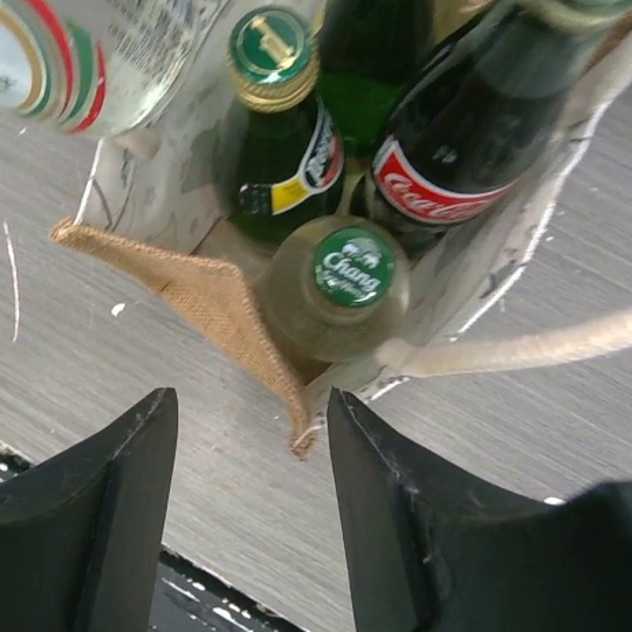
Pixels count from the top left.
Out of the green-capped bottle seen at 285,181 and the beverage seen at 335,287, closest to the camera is the beverage.
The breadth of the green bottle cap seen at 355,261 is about 2.6 centimetres.
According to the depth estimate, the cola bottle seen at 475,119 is 16.4 centimetres from the camera.
